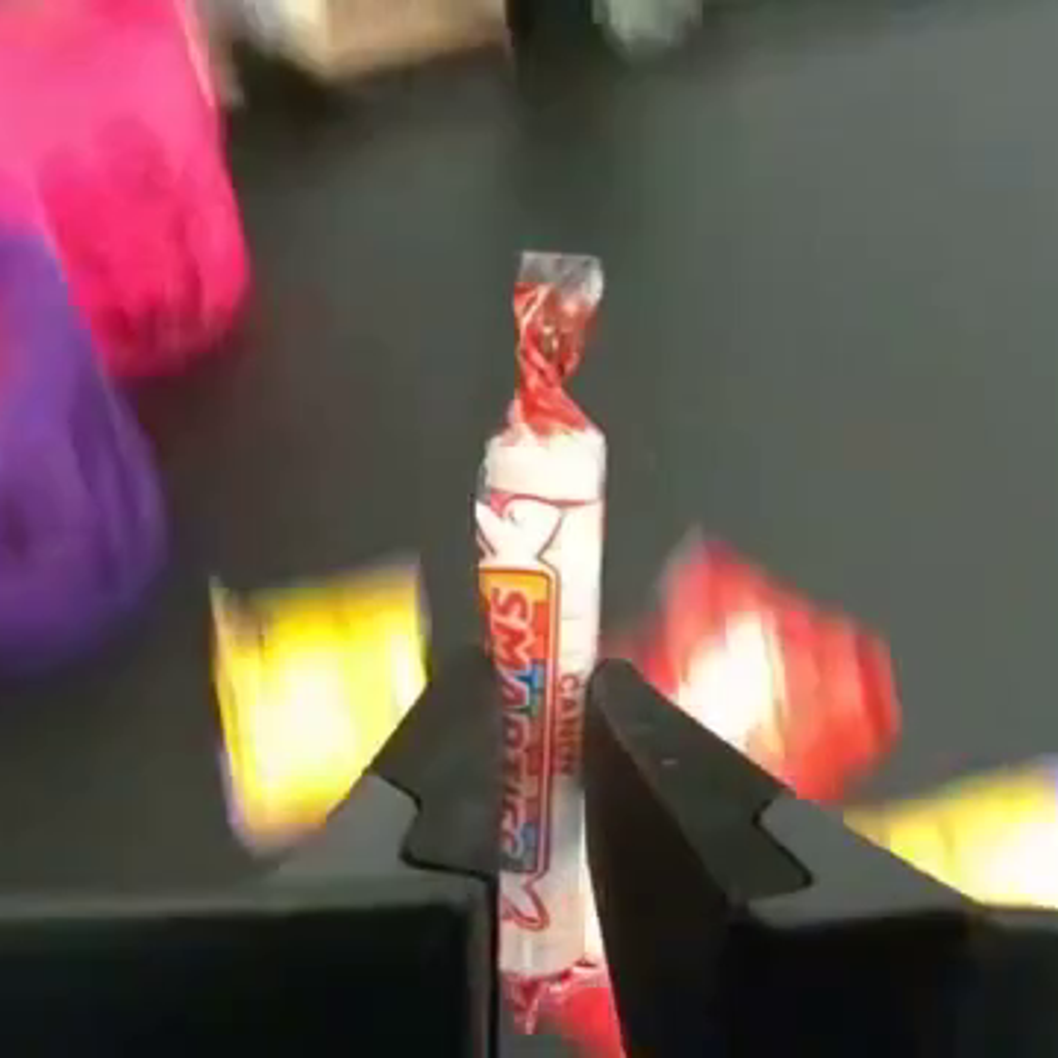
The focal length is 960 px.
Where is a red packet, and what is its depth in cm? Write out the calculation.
Position in the image: (756, 659)
Edges: (662, 589), (884, 748)
Span in the image = sqrt((884 - 662)**2 + (748 - 589)**2) = 273 px
Real span ~ 8.2 cm
Depth = focal length * real span / span in the image = 960 * 8.2 / 273 = 28.8 cm
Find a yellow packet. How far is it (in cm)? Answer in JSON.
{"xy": [321, 645], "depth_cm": 32.2}
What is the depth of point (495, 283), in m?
0.433
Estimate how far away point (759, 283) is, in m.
0.396
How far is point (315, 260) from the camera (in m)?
0.475
